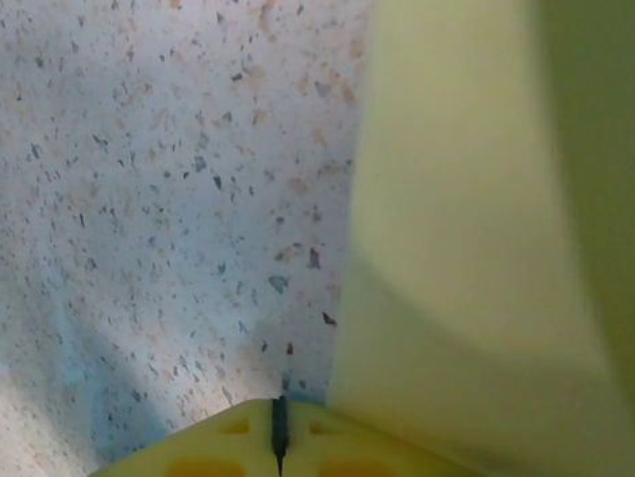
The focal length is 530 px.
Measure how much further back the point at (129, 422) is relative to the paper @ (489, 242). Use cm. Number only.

8.0

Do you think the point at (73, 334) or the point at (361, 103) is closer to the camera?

point at (361, 103)

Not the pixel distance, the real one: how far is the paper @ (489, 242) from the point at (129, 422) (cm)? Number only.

11.9

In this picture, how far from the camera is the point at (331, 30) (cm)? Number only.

7.1

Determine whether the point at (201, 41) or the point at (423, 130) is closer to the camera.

point at (423, 130)

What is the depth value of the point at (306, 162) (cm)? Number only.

7.9

